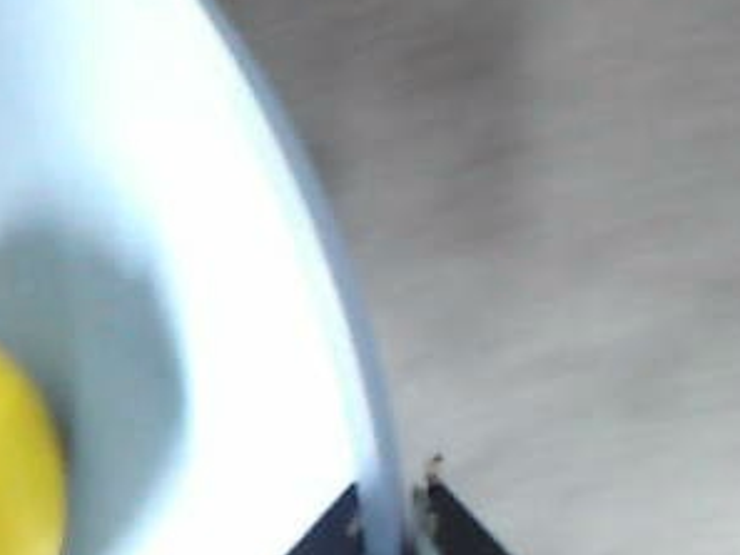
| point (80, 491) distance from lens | 176 mm |
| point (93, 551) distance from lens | 176 mm |
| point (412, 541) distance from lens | 114 mm |
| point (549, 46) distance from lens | 219 mm |
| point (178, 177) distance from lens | 155 mm |
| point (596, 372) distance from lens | 218 mm |
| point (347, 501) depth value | 121 mm |
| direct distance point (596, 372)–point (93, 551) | 100 mm |
